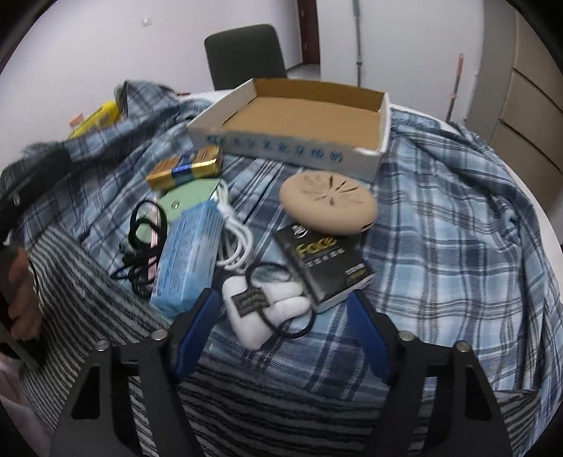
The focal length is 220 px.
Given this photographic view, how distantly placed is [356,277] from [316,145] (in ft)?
0.43

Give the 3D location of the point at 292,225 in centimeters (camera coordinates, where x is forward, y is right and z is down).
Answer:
(15.9, 0.9, -0.7)

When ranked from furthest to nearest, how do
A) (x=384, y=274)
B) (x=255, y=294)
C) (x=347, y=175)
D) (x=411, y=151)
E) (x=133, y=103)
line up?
(x=133, y=103) > (x=411, y=151) > (x=347, y=175) > (x=384, y=274) > (x=255, y=294)

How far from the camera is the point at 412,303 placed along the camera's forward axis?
0.435ft

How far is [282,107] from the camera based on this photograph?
31.5 centimetres

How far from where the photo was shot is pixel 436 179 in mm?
201

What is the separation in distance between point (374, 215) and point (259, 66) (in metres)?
1.06

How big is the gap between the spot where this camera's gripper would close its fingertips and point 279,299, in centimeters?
0.8

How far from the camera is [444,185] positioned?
7.73 inches

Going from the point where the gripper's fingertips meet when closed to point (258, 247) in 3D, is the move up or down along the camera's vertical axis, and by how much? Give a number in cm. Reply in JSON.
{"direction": "up", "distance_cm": 2.6}

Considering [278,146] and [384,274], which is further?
[278,146]

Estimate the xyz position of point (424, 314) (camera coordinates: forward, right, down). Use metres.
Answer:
(0.125, 0.106, 0.058)

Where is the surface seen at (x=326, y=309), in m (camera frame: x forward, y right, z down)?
(0.138, 0.031, 0.050)

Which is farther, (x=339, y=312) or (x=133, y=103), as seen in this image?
(x=133, y=103)

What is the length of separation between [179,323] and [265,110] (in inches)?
13.26

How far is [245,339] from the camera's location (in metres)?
0.11

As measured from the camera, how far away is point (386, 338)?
68 mm

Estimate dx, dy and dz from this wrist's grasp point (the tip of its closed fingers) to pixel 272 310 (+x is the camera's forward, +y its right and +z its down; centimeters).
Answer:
(-0.3, -0.6, 1.0)

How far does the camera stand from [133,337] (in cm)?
11.5

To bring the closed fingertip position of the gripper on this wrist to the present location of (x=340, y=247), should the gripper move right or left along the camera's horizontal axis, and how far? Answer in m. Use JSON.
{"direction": "right", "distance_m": 0.041}

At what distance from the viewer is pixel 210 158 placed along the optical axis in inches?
8.44

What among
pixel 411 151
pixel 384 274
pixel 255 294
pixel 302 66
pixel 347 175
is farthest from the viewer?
pixel 302 66

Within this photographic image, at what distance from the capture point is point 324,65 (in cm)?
102.6

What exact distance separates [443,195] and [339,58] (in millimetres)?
1279

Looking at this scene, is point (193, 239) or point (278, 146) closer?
point (193, 239)

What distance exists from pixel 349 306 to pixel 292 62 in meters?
3.96

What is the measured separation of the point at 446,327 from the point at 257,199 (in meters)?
0.20
